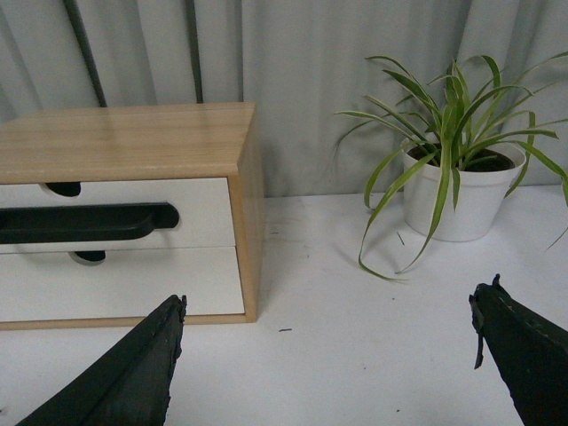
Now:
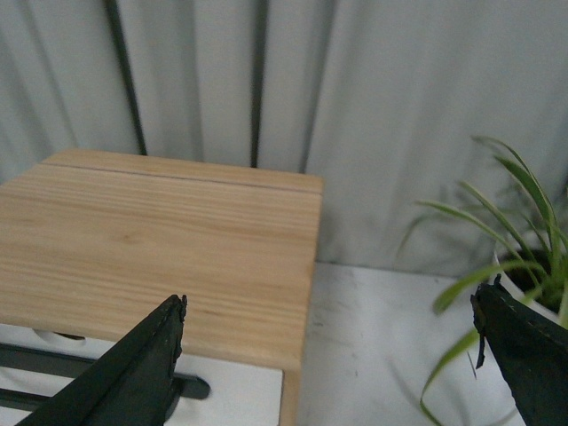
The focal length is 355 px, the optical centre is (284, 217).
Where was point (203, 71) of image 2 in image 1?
[147, 27]
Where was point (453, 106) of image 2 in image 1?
[345, 34]
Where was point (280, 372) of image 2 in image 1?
[225, 178]
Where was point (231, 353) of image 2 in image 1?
[188, 167]
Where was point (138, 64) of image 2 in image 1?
[93, 28]
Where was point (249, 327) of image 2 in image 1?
[200, 157]
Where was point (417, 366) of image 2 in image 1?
[357, 245]
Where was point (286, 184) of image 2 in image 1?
[226, 107]
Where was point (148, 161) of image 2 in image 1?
[110, 109]
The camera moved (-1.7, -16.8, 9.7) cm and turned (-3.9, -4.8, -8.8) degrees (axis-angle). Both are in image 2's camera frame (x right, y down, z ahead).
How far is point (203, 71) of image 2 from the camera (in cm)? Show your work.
Same point in image 1: (147, 27)
Lens distortion: small
With the camera's turn undone = (147, 27) rotated by (3.9, 4.8, 8.8) degrees = (208, -17)
Parallax in y = -17 − 71 = -88 px
Pixels from centre = -17 − 217 = -234 px
Depth = (focal length × move down − pixels from centre × move ahead) / parallax = (355 × (-16.8) − (-234) × 9.7) / (-88) = (-5964 − (-2269.8)) / (-88) = -3694.2 / (-88) = 42.0 cm
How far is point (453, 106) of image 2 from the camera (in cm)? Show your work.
Same point in image 1: (345, 34)
Lens distortion: small
With the camera's turn undone = (345, 34) rotated by (3.9, 4.8, 8.8) degrees = (410, 13)
Parallax in y = 13 − 106 = -93 px
Pixels from centre = 13 − 217 = -204 px
Depth = (focal length × move down − pixels from centre × move ahead) / parallax = (355 × (-16.8) − (-204) × 9.7) / (-93) = (-5964 − (-1978.8)) / (-93) = -3985.2 / (-93) = 42.9 cm
